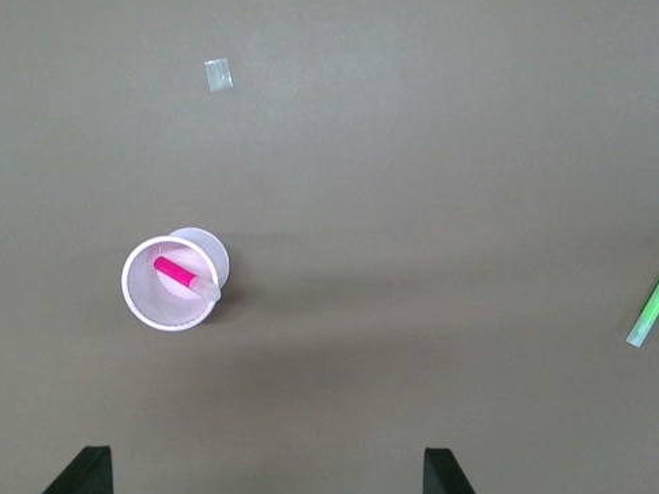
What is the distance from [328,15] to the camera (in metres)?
0.543

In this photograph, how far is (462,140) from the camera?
1.868ft

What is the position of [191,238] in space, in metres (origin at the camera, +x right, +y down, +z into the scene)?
(-0.144, -0.008, 0.544)

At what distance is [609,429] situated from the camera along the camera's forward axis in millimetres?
629

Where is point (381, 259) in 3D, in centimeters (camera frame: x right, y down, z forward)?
(5.7, 1.4, 58.6)

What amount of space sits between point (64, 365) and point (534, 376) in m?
0.543

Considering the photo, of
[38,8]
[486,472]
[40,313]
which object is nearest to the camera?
[38,8]

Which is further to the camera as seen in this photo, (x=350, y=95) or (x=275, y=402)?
(x=275, y=402)

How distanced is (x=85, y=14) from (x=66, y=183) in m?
0.176

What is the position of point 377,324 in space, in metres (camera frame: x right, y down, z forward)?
(0.054, 0.088, 0.598)

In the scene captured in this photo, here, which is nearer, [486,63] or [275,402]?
[486,63]

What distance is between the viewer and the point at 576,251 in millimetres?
593

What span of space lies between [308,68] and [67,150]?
272mm

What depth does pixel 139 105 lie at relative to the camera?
550 mm

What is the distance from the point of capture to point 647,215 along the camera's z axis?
59.0 centimetres

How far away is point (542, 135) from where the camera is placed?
57.2 centimetres

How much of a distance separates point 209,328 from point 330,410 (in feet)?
0.558

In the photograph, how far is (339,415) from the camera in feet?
2.014

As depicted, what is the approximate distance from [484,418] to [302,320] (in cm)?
24.3

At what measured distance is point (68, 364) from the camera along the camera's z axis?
591mm

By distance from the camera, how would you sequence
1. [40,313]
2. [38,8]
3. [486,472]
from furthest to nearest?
[486,472] > [40,313] > [38,8]

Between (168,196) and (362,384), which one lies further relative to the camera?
(362,384)
